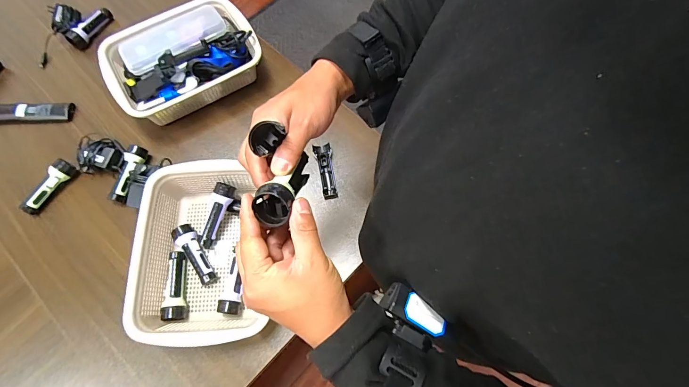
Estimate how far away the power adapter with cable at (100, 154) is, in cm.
61.9
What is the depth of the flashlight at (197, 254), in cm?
56.0
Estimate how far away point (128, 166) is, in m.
0.590
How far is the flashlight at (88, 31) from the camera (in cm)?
73.4
